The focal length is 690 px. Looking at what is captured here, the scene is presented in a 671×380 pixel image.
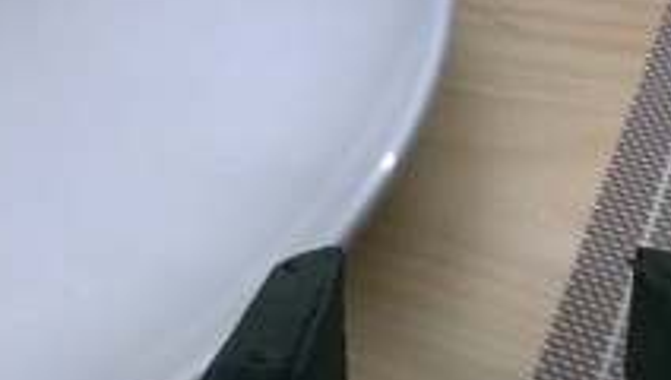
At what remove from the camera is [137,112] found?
17.6cm

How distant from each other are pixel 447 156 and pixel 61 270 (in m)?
0.087

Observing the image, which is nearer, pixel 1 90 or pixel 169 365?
pixel 169 365

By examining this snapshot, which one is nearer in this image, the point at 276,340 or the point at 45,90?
the point at 276,340

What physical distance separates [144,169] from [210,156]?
0.017 m

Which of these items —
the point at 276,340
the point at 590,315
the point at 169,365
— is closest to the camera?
the point at 276,340

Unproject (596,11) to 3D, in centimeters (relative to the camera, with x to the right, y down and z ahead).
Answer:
(6.8, -4.7, 17.6)

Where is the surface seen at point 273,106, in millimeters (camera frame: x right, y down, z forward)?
(-13, -18, 160)

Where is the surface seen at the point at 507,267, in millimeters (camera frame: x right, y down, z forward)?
(37, 16, 142)

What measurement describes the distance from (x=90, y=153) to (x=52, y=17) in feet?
0.185

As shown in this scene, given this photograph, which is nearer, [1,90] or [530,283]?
[530,283]

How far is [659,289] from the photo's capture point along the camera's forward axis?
7.9 cm

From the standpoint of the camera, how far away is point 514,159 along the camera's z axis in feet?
0.516

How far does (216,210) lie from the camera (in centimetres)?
14.3

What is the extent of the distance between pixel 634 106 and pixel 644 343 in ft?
0.292

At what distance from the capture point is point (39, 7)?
21.3 centimetres

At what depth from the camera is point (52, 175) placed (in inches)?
6.83

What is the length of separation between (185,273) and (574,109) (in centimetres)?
9.6

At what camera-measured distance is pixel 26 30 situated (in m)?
0.209

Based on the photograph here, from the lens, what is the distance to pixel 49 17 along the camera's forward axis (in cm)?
20.9

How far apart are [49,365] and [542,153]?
109 mm

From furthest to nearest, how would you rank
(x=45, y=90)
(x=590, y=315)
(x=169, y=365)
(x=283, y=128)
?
(x=45, y=90) → (x=283, y=128) → (x=590, y=315) → (x=169, y=365)

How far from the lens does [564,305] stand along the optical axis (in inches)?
5.26
